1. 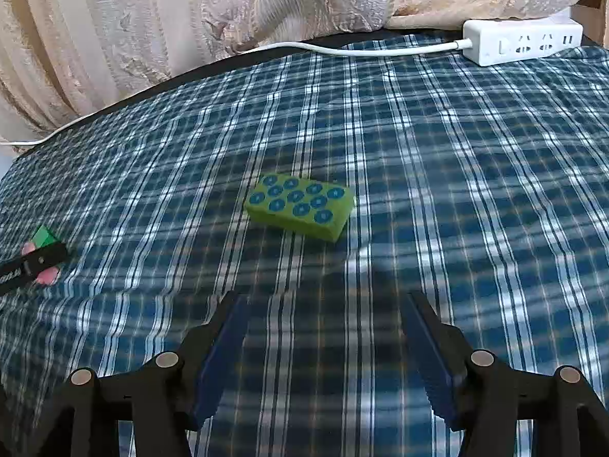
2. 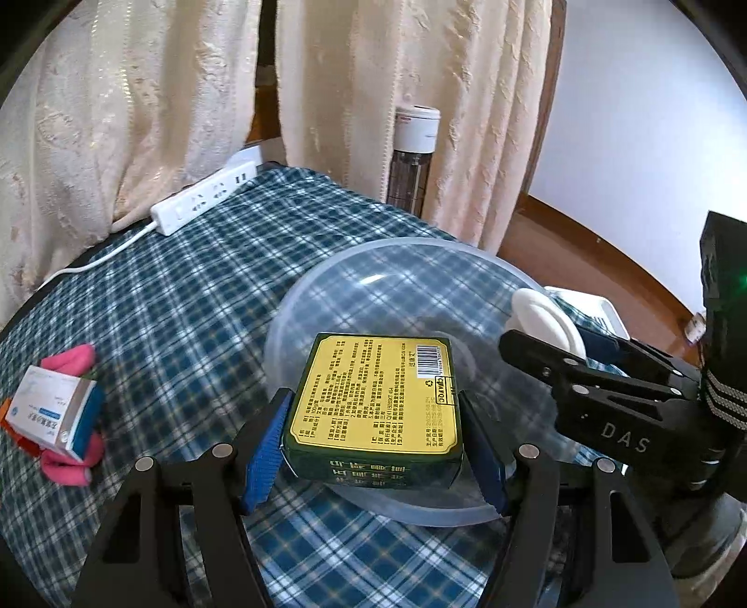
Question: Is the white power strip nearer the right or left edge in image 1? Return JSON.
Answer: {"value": "right"}

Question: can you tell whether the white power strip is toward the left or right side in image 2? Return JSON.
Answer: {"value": "left"}

